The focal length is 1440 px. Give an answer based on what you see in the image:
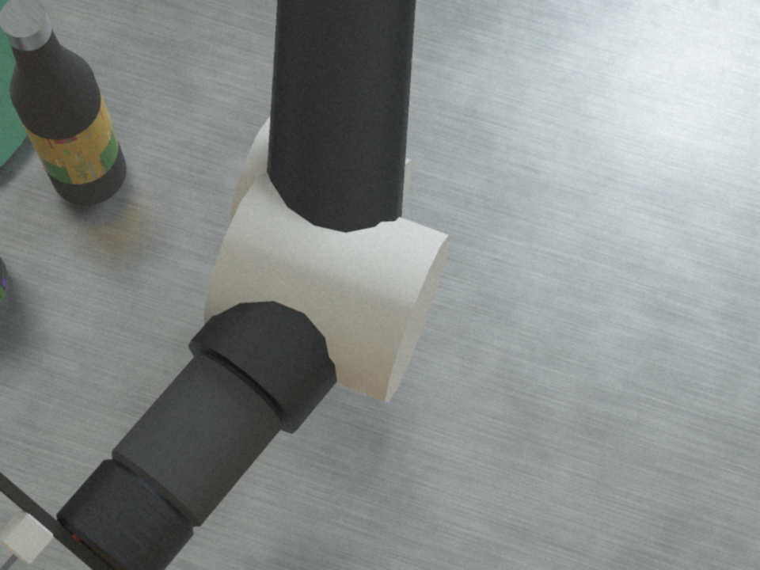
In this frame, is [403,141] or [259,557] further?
[259,557]

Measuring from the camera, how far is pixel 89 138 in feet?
3.40

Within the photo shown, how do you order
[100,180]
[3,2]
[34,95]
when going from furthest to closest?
[3,2], [100,180], [34,95]

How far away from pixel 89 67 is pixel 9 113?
0.16 meters

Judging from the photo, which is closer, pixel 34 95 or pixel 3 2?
pixel 34 95

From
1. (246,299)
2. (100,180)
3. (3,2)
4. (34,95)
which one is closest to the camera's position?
(246,299)

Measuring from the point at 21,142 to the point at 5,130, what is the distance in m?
0.02

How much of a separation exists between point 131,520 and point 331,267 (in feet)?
0.50

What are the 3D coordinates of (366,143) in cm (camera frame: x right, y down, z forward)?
(-0.6, -7.0, 71.0)

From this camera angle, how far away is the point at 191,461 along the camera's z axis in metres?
0.68

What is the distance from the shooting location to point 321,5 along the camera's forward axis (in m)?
0.70

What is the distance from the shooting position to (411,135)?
45.34 inches

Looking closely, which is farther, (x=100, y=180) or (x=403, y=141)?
(x=100, y=180)

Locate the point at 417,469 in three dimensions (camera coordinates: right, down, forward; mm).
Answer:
(28, 135, 1056)

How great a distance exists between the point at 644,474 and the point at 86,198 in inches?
18.60

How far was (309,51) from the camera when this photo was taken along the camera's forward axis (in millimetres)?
708

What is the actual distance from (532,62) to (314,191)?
512 mm

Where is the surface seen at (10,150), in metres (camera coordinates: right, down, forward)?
(-0.289, -0.106, 1.128)

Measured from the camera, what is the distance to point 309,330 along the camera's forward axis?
0.70 meters

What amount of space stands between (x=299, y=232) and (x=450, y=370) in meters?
0.40

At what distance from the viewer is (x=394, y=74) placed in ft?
2.35

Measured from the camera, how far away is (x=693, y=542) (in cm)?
103.8

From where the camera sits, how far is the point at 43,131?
1009 millimetres
